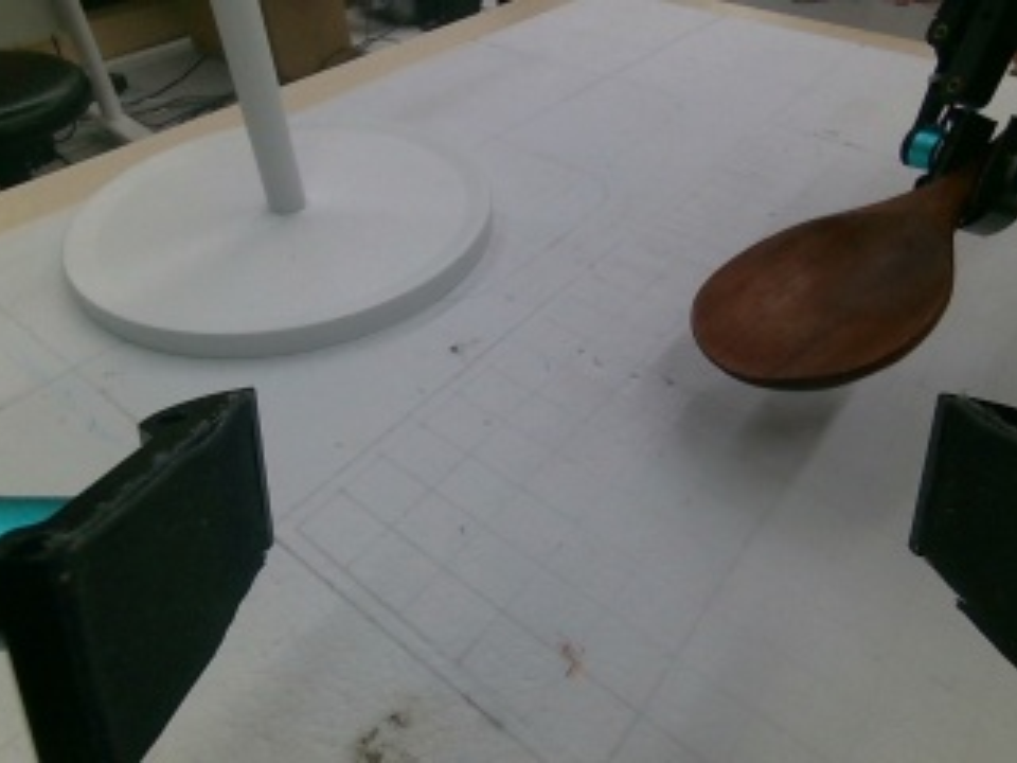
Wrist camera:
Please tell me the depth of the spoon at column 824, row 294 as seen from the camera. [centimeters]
about 23.0 cm
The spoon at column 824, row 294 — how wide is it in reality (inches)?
about 3.4 in
